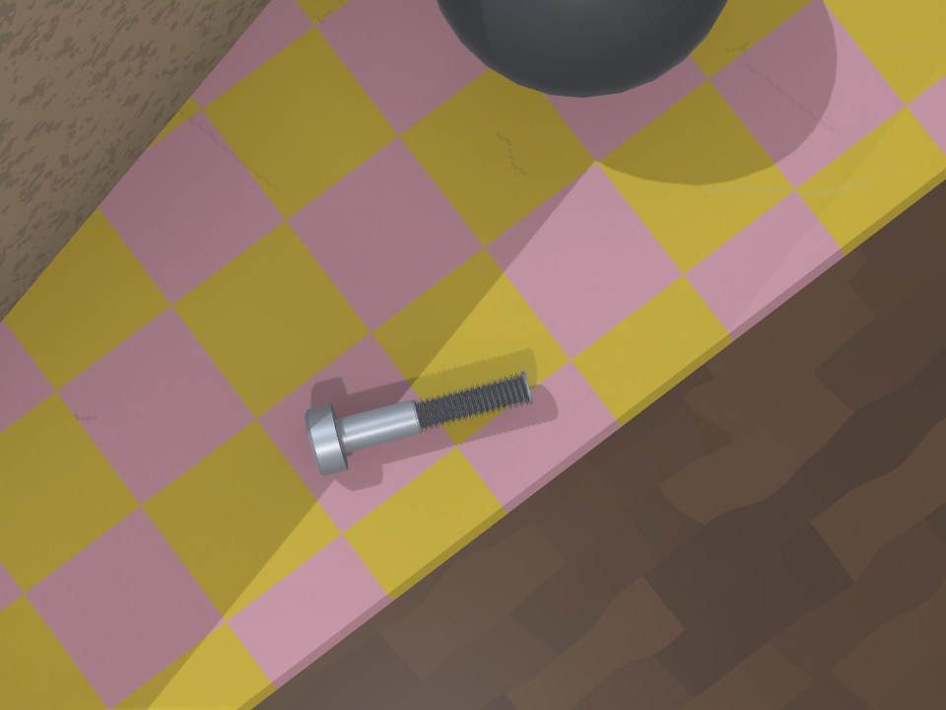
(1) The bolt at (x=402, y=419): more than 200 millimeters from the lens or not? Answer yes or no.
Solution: Yes
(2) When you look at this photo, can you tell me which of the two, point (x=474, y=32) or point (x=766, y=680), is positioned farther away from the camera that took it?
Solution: Point (x=766, y=680)
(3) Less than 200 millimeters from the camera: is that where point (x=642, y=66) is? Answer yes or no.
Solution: No
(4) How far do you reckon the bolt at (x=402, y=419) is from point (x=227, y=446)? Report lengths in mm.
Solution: 42 millimeters
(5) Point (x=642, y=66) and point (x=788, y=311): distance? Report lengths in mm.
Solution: 698 millimeters
